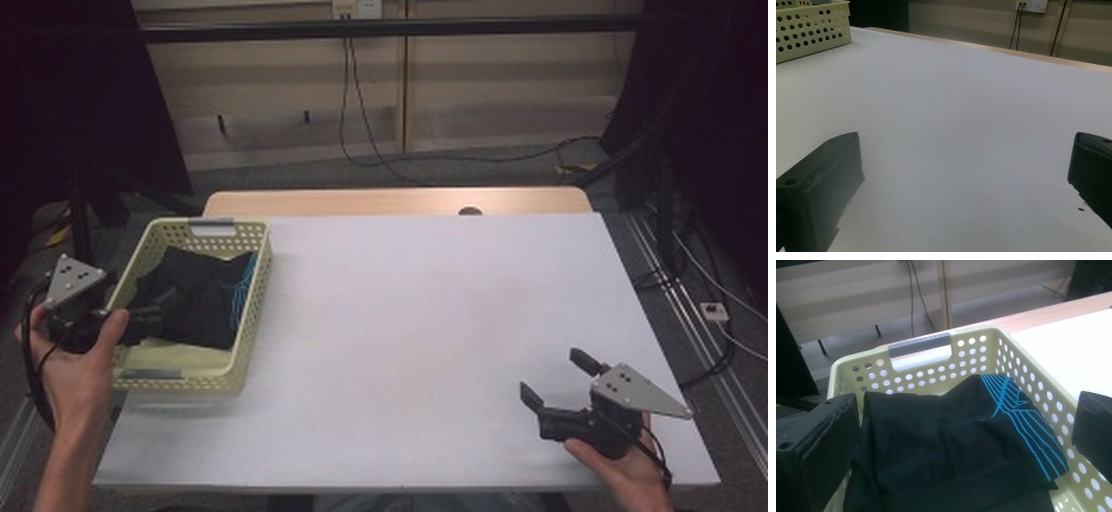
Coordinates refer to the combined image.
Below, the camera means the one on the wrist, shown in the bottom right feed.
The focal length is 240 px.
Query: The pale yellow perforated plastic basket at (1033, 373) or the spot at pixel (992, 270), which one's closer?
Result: pale yellow perforated plastic basket at (1033, 373)
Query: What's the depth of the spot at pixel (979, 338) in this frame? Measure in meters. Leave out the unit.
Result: 0.309
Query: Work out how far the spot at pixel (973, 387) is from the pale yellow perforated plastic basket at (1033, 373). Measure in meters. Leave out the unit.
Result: 0.081
